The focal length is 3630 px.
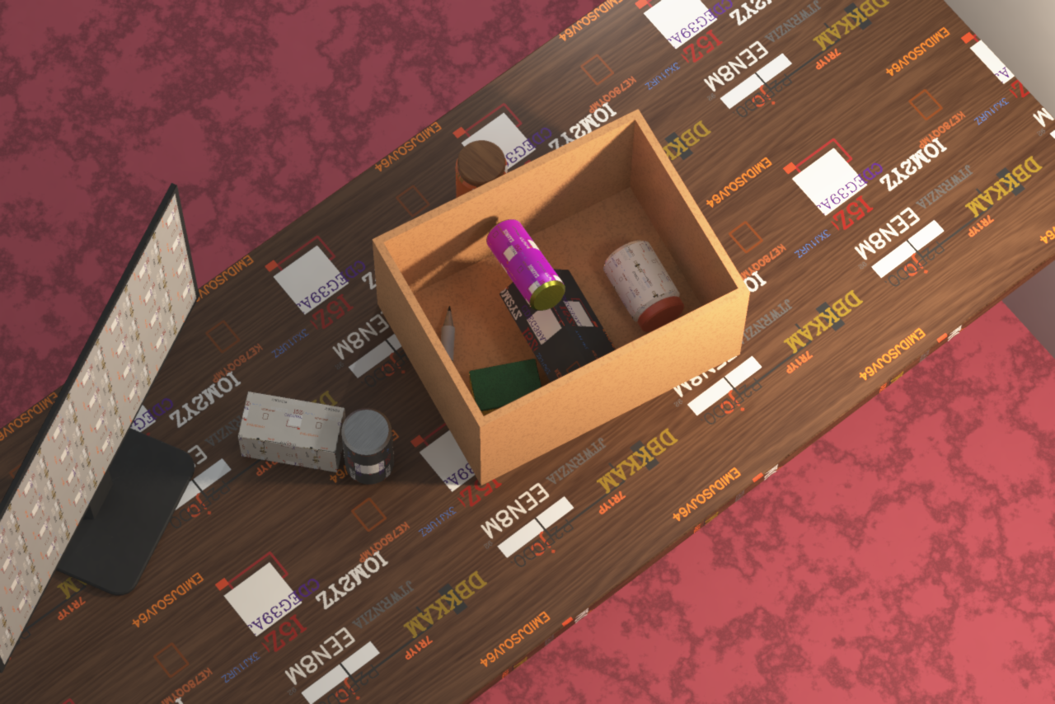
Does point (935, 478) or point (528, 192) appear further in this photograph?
point (935, 478)

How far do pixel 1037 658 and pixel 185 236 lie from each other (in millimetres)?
1563

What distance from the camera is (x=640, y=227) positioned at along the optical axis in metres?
5.013

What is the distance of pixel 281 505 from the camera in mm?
4861

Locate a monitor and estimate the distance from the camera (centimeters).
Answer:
(90, 448), 463.6 centimeters

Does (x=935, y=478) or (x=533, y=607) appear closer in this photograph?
(x=533, y=607)

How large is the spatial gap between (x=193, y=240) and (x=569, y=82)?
2.832 feet

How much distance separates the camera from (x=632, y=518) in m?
4.857

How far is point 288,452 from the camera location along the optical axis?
4839 mm

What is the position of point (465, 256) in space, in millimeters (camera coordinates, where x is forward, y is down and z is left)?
(4952, -130, 85)

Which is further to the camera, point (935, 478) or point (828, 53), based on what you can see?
point (935, 478)

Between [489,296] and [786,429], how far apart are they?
447mm

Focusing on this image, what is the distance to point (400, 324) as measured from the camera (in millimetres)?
4876

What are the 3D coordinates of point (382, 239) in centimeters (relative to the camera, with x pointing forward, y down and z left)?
(476.7, -14.8, 19.1)

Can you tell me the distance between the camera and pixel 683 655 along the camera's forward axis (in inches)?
214.60

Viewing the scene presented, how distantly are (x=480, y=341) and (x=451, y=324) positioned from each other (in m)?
0.047

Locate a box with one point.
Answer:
[292,432]

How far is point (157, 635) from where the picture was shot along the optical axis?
188.65 inches

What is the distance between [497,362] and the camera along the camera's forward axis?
4937 millimetres
